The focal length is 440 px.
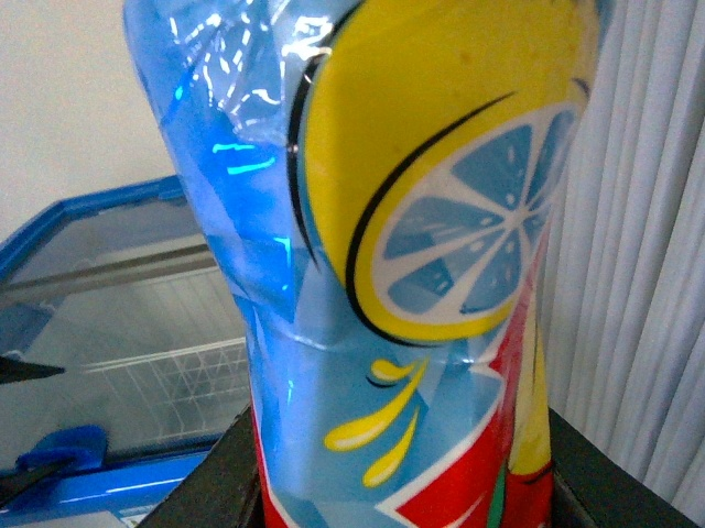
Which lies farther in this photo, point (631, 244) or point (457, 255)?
point (631, 244)

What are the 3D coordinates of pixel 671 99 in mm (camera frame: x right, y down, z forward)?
(275, -147, 375)

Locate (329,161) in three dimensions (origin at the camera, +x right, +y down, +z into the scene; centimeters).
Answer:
(-0.3, -1.3, 5.3)

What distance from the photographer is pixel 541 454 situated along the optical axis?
0.070 meters

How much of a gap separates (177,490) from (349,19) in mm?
66

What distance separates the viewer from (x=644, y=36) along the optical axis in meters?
0.383

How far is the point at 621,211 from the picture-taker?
0.467 m

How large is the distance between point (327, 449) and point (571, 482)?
0.122 feet

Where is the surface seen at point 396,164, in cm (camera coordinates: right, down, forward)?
(0.5, -1.3, 5.4)

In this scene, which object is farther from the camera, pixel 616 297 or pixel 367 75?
pixel 616 297

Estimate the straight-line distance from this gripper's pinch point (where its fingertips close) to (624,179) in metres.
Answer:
0.459

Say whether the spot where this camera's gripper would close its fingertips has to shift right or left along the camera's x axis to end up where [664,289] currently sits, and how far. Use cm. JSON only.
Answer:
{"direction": "right", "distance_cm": 30.1}

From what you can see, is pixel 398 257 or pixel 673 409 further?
pixel 673 409

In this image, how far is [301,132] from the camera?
0.053 metres

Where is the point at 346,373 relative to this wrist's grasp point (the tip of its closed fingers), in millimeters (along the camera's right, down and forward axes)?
(-9, -8, -41)

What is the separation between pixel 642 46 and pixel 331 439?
1.554 feet

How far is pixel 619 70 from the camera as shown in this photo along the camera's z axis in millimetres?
418

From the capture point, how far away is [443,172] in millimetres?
55

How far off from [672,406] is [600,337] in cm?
12.3

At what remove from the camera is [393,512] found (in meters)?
0.061

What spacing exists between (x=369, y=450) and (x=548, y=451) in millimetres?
31

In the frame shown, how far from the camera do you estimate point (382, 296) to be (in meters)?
0.058

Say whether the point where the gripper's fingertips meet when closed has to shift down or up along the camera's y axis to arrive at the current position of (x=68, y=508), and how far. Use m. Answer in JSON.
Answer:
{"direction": "down", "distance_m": 0.214}

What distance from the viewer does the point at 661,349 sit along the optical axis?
45.2 cm

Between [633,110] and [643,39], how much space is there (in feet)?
0.202
